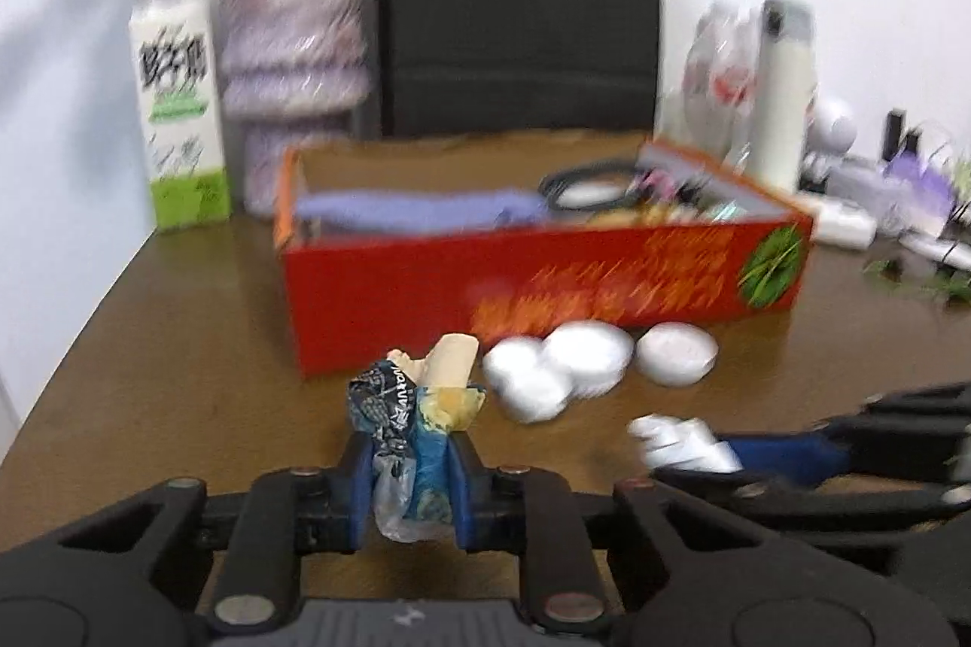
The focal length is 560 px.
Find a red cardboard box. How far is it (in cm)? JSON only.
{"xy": [364, 297], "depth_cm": 25.8}
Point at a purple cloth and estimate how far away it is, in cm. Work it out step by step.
Location: (389, 212)
Edges: (296, 213), (548, 212)
Apparent size = √((548 − 296)² + (213 − 212)²) = 252 px
Actual size ≈ 14.0 cm
Distance = focal length × actual size / apparent size = 560 × 14.0 / 252 = 31.1 cm
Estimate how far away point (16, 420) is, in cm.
68.5
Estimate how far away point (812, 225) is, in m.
0.288
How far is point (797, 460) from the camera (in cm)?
14.7
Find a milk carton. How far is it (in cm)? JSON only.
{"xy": [172, 22], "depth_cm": 40.9}
